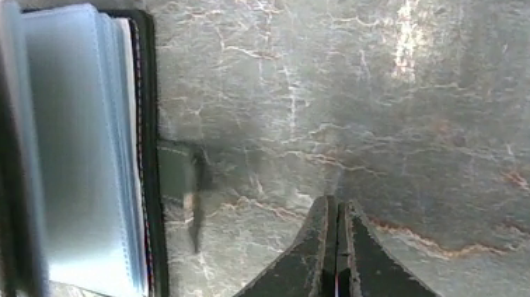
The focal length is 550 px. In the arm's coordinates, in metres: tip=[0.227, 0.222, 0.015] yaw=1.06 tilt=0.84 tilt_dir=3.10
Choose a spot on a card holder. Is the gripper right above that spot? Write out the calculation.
Card holder: pixel (52, 87)
Going straight down, the gripper lands at: (345, 206)
Offset right in the picture ≈ -0.091 m
Offset up in the picture ≈ 0.033 m
Picture right, in the arm's axes = (cos(yaw), sin(yaw)) = (cos(1.06), sin(1.06)) = (0.489, 0.872)
Picture up, in the arm's axes = (-sin(yaw), cos(yaw)) = (-0.872, 0.489)
Move = offset right · picture right + offset up · picture up = -0.091 · (0.489, 0.872) + 0.033 · (-0.872, 0.489) = (-0.073, -0.063) m
New position = tip + move = (0.227, 0.222) + (-0.073, -0.063) = (0.154, 0.159) m
Length of the move = √((-0.073)² + (-0.063)²) = 0.096 m
Lined up (within 0.02 m)? 0.096 ≥ 0.02, so no
